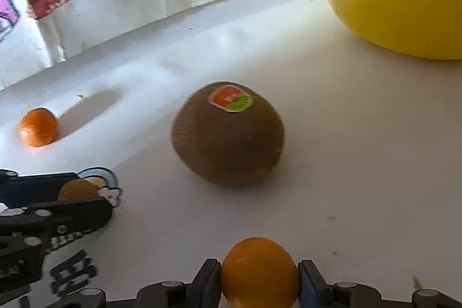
The side of the image the large kiwi at pixel (228, 134) must move toward to reach the bowl at pixel (429, 7) is the right.
Looking at the image, the large kiwi at pixel (228, 134) is positioned relative to the bowl at pixel (429, 7) in this vertical direction: down.
